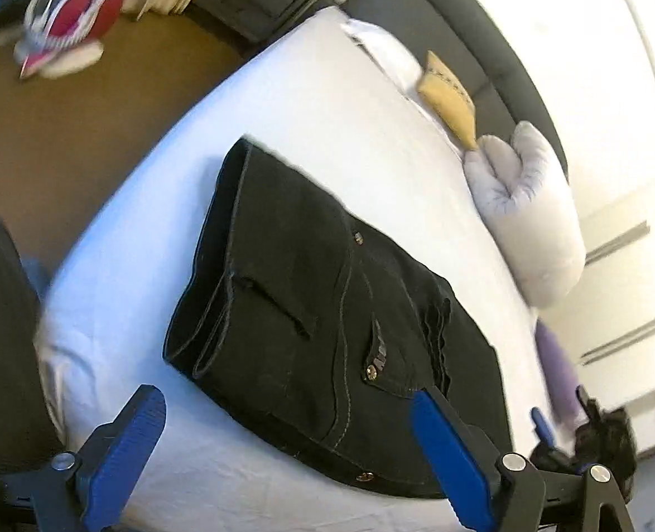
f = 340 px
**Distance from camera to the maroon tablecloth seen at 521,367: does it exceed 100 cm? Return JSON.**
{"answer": null}

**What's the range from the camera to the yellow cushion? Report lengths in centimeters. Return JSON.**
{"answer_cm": 148.5}

